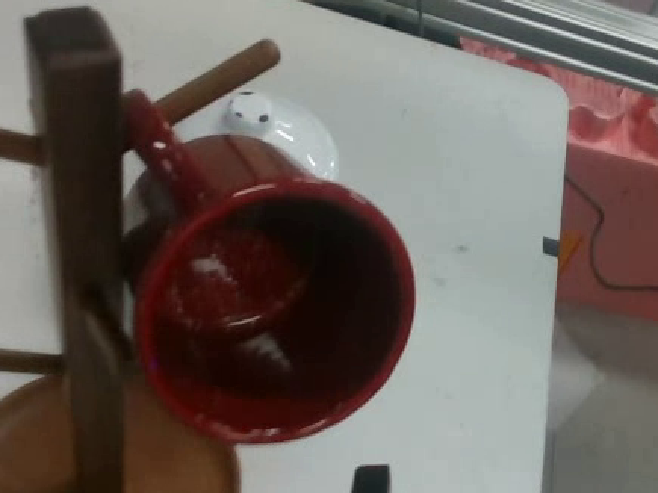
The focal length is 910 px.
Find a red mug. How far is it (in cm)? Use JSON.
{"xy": [270, 274], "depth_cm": 40.8}
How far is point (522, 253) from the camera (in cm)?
72.6
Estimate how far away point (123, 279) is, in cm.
35.5
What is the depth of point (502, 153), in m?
0.792
